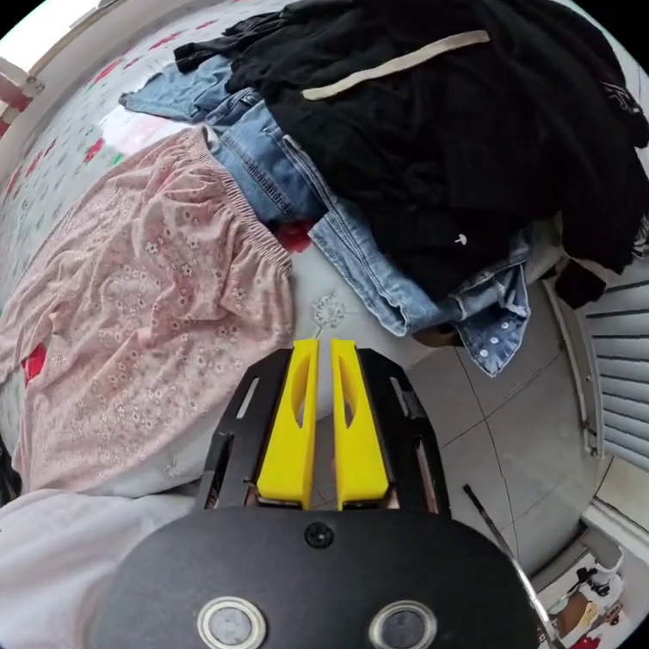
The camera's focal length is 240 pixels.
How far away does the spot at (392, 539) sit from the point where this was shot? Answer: The z-distance from the camera to the spot at (392, 539) is 3.9cm.
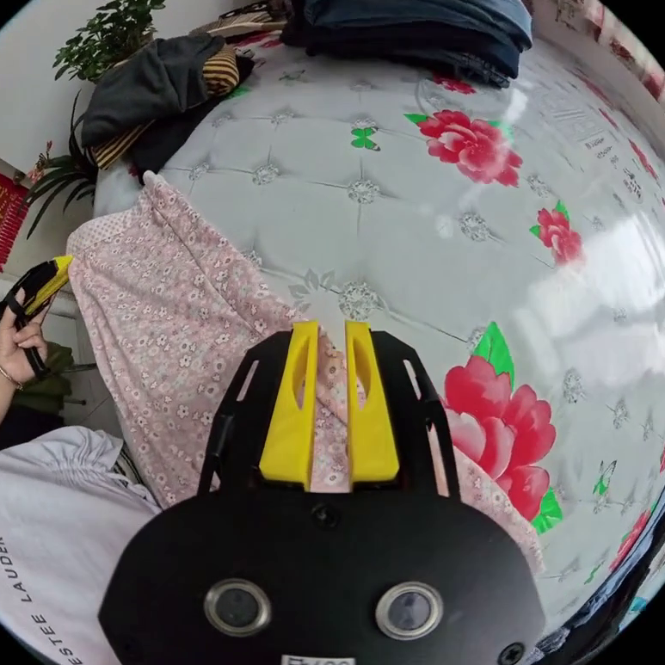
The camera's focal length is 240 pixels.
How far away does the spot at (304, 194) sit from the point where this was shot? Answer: The z-distance from the camera to the spot at (304, 194) is 21.8cm.
